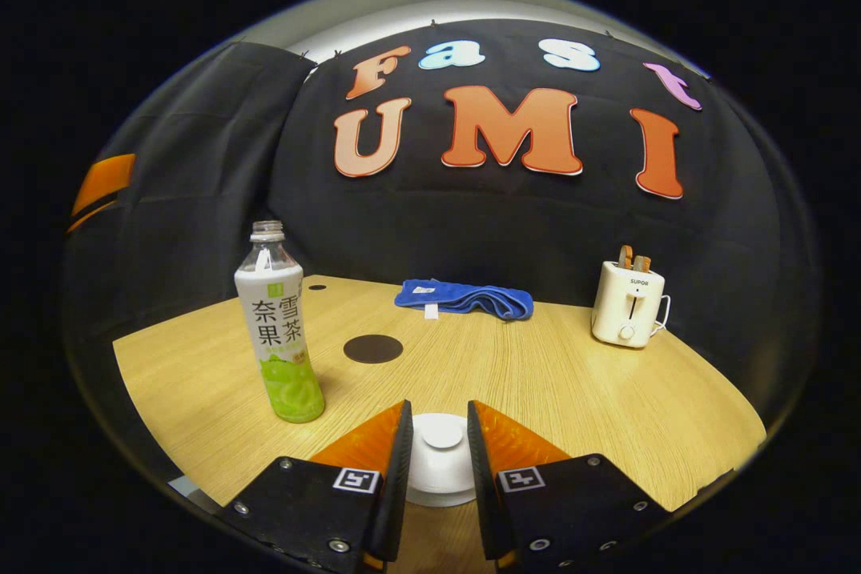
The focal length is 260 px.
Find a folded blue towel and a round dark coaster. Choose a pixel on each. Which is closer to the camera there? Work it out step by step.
Folded blue towel: at (466, 299), depth ≈ 55.4 cm
Round dark coaster: at (374, 347), depth ≈ 36.9 cm
Compare the depths: 36.9 < 55.4
Closer to the camera: round dark coaster
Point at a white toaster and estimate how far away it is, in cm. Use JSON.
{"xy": [628, 303], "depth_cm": 34.1}
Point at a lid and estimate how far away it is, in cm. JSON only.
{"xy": [442, 447], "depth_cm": 10.7}
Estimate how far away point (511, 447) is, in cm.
9.1
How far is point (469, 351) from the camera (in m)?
0.372
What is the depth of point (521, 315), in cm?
50.3
